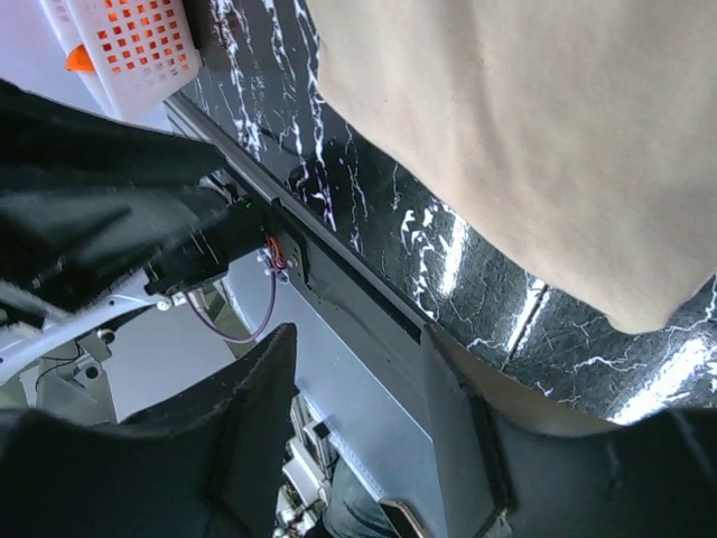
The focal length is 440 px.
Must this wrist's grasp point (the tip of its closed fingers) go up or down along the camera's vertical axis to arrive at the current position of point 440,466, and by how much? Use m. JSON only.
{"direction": "down", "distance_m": 0.031}

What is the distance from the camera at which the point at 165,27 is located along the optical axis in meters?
0.415

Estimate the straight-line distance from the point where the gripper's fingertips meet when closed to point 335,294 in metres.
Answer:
0.319

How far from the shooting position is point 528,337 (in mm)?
259

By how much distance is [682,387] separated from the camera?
19.1 cm

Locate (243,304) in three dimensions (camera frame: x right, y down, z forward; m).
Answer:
(-0.258, 0.066, 0.948)

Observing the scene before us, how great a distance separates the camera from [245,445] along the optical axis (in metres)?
0.084

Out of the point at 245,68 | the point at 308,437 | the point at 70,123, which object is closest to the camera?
the point at 70,123

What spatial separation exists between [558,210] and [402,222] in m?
0.151

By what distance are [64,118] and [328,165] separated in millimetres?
207

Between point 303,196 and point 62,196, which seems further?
point 303,196

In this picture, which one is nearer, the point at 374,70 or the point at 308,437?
the point at 374,70

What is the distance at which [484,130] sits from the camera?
17.5cm

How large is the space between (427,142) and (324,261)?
25.9cm

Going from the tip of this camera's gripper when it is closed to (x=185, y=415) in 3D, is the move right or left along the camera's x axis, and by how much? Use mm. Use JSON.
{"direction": "left", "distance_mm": 28}

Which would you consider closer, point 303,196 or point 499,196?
point 499,196

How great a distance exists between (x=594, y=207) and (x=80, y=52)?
62.0cm

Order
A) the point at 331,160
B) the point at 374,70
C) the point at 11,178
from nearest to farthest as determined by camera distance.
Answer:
1. the point at 11,178
2. the point at 374,70
3. the point at 331,160

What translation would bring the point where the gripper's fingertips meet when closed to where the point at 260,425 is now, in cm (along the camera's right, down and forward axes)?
(-2.0, 1.3, -5.4)

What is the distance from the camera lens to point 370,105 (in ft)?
0.811

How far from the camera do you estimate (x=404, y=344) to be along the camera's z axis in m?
0.394

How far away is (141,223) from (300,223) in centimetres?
29.6

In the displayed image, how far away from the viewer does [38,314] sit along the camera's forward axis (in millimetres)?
180

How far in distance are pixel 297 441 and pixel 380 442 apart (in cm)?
47.6

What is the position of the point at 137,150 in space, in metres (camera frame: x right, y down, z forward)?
(-0.095, -0.052, 0.184)

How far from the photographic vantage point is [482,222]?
0.195 meters

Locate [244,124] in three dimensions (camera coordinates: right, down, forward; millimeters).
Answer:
(-124, -156, 459)
